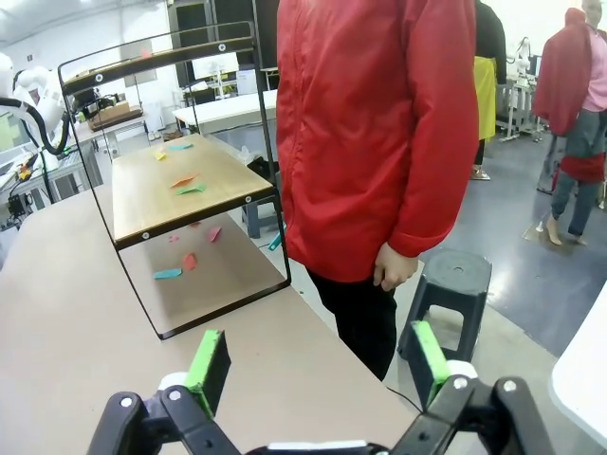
What's the camera's distance to the point at [523, 252]? Report lengths in inches. Roughly is fine. Tell me briefly.
Answer: About 70 inches from the camera.
What's the camera's distance to the point at [574, 224]? Report lengths in inches. Roughly is fine. Tell me briefly.
Answer: About 68 inches from the camera.
What's the camera's distance to the point at [296, 388]? Report lengths in inches. Roughly is fine. Tell me briefly.
Answer: About 14 inches from the camera.
What's the camera's distance to the point at [22, 273]? Report lengths in inches. Roughly is fine. Tell me briefly.
Answer: About 23 inches from the camera.
What's the camera's distance to the point at [103, 312]? Report lengths in inches. Roughly is fine. Tell me briefly.
Answer: About 19 inches from the camera.
What's the camera's distance to the point at [467, 355]? Report lengths in inches. Roughly is fine. Tell me briefly.
Answer: About 46 inches from the camera.
Could you estimate how far the point at [455, 81] is from the camera? Report lengths in inches. Roughly is fine. Tell me briefly.
Answer: 17 inches from the camera.
